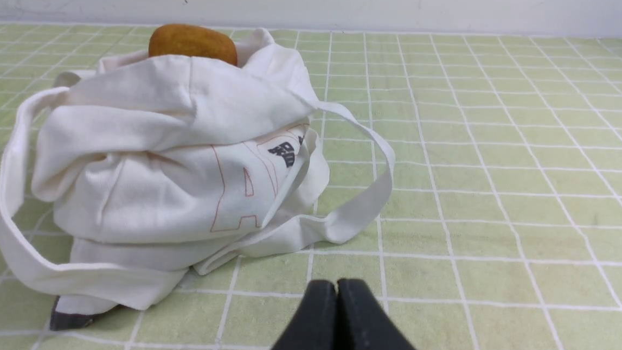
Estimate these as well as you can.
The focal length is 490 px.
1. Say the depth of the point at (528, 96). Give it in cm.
51.1
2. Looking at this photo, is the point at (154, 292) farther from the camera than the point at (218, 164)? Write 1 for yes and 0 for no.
1
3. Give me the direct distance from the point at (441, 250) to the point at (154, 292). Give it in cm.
17.4
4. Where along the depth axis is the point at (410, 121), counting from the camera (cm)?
45.9
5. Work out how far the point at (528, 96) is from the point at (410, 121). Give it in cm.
14.6
